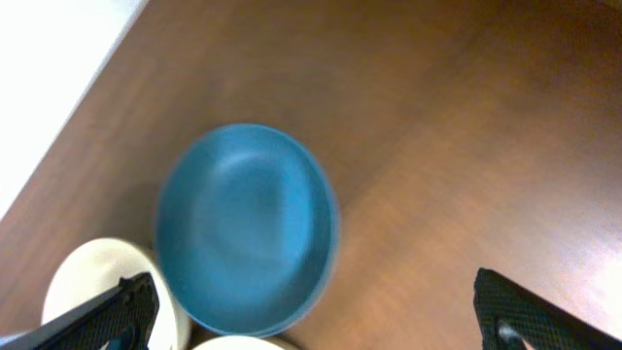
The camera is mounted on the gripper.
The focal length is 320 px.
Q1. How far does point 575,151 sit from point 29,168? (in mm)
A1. 699 mm

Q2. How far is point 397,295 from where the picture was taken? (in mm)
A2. 292 mm

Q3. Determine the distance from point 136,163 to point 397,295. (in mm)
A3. 363 mm

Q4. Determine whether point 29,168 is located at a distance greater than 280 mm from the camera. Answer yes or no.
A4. yes

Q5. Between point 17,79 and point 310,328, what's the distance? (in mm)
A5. 474 mm

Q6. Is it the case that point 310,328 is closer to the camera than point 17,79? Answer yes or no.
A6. yes

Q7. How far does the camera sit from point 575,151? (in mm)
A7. 257 mm

